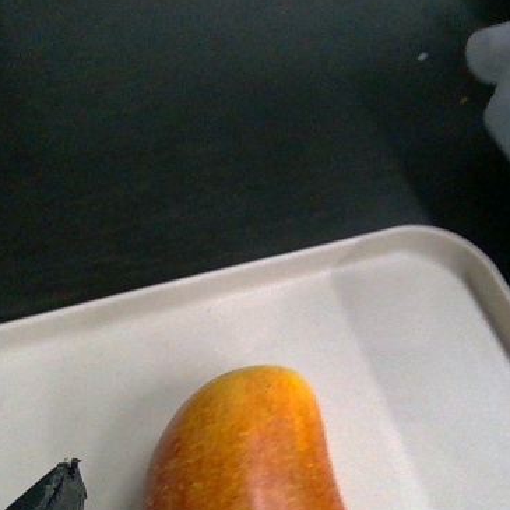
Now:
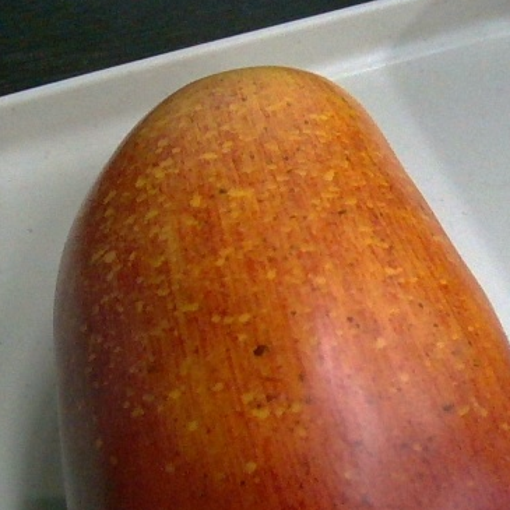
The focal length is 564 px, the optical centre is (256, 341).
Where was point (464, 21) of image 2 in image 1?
[378, 252]
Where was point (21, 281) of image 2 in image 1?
[113, 401]
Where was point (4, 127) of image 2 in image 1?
[106, 309]
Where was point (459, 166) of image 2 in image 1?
[369, 343]
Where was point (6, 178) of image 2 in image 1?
[104, 337]
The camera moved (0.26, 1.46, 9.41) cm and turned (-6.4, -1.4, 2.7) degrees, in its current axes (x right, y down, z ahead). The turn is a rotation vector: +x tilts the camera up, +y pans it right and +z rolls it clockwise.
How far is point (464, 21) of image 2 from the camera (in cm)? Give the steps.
Match in image 1: (378, 252)
Lens distortion: small
Corrected for the turn = (378, 252) rotated by (6.4, 1.4, -2.7) degrees = (390, 179)
Shift in y = 179 − 21 = 158 px
Pixels from centre = 179 − 341 = -162 px
Depth = (focal length × move down − pixels from centre × move ahead) / shift = (564 × 1.46 − (-162) × 9.41) / 158 = (823.44 − (-1524.42)) / 158 = 2347.86 / 158 = 14.9 cm
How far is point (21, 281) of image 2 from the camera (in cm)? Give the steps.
Match in image 1: (113, 401)
Lens distortion: small
Corrected for the turn = (113, 401) rotated by (6.4, 1.4, -2.7) degrees = (130, 344)
Shift in x = 130 − 21 = 109 px
Pixels from centre = 130 − 256 = -126 px
Depth = (focal length × move right − pixels from centre × move ahead) / shift = (564 × 0.26 − (-126) × 9.41) / 109 = (146.64 − (-1185.66)) / 109 = 1332.3 / 109 = 12.2 cm
